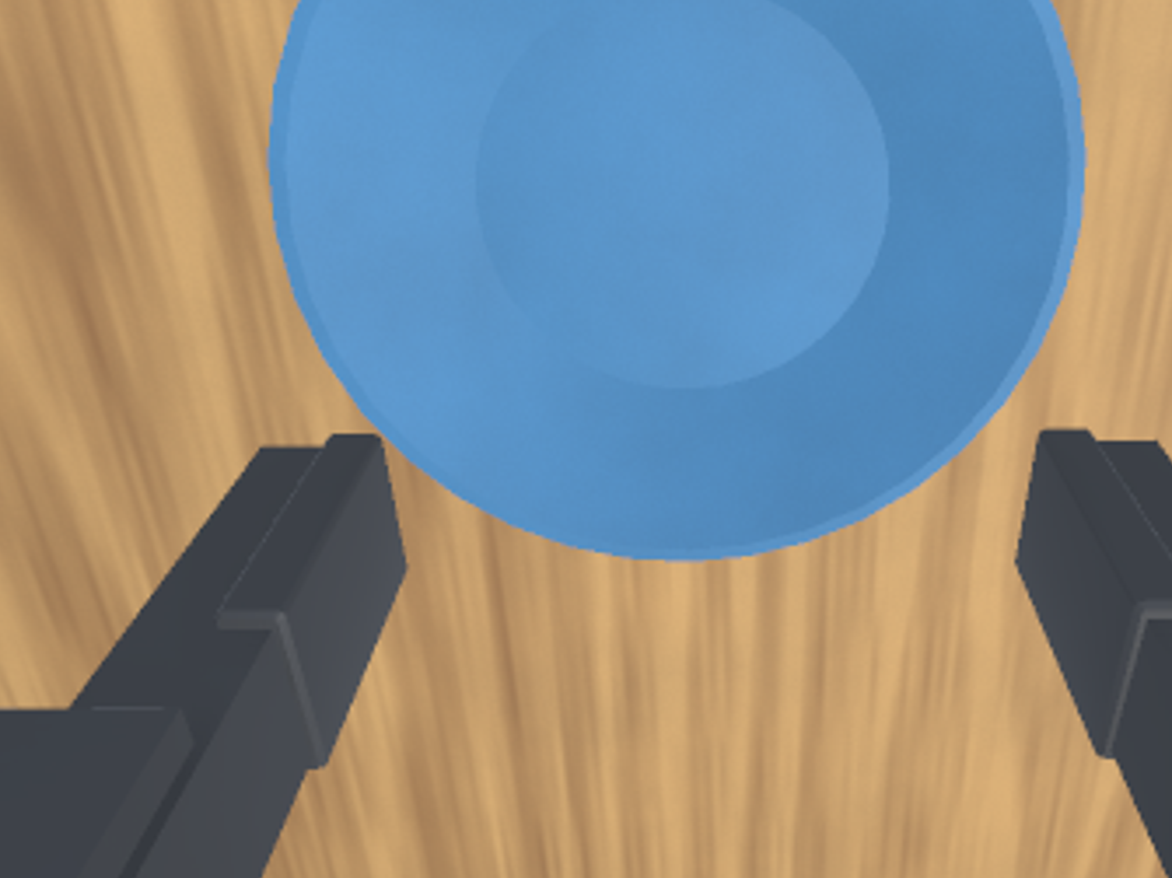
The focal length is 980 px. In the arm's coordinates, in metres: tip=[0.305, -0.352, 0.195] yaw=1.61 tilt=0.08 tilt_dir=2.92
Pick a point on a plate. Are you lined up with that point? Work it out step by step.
Plate: at (676, 159)
Spot straight below the gripper: (700, 228)
Gap right in the image ≈ -0.004 m
Gap up in the image ≈ 0.014 m
Image right, in the arm's axes = (cos(yaw), sin(yaw)) = (cos(1.61), sin(1.61)) = (-0.039, 0.999)
Image up, in the arm's axes = (-sin(yaw), cos(yaw)) = (-0.999, -0.039)
Move = gap right · image right + gap up · image up = -0.004 · (-0.039, 0.999) + 0.014 · (-0.999, -0.039) = (-0.014, -0.005) m
Target = tip + move = (0.305, -0.352) + (-0.014, -0.005) = (0.291, -0.357) m
Length of the move = √((-0.014)² + (-0.005)²) = 0.015 m
Lined up (within 0.02 m)? 0.015 < 0.02, so yes
